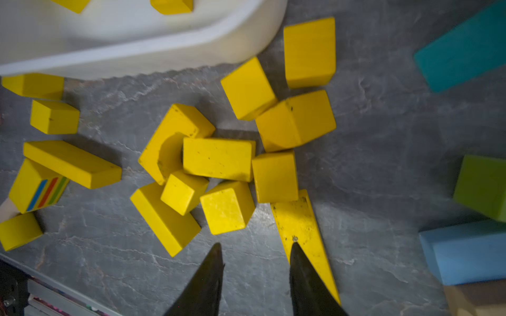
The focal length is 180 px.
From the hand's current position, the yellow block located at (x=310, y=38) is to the right.
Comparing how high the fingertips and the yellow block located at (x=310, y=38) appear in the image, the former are lower.
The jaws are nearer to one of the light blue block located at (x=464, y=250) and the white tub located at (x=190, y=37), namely the white tub.
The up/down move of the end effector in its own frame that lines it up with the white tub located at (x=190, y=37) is 96 mm up.
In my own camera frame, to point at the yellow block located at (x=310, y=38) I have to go up.
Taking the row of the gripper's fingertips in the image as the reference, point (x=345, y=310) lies below it.
